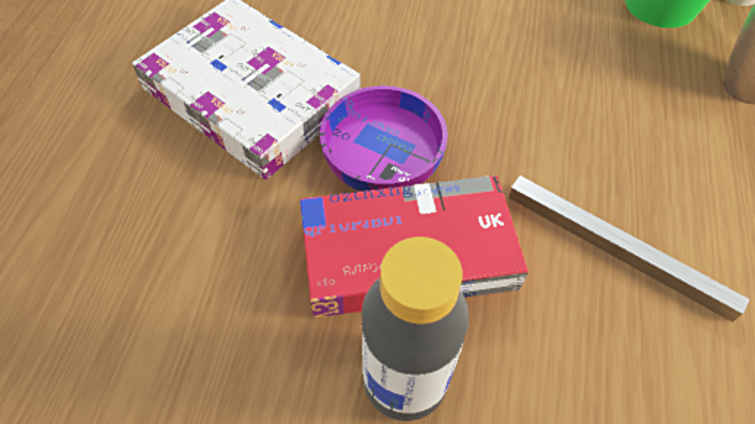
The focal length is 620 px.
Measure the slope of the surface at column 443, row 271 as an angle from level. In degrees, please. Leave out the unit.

0

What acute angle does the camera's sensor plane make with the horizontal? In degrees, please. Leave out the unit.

33

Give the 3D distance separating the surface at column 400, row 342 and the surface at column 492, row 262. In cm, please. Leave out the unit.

11.7

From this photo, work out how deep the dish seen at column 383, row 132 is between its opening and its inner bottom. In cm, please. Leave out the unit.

1.4

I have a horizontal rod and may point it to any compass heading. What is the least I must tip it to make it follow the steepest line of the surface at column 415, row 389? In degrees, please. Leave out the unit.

90

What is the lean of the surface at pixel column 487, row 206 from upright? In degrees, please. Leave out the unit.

90

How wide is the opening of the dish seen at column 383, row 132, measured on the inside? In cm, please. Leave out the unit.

7.6

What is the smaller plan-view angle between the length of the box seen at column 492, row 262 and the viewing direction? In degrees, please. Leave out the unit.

80

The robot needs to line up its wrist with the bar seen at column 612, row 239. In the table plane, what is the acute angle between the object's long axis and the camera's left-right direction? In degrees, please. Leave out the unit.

36

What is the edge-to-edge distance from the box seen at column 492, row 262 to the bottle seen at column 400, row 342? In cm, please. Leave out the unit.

1.9

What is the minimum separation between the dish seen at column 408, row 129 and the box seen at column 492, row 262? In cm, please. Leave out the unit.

0.6

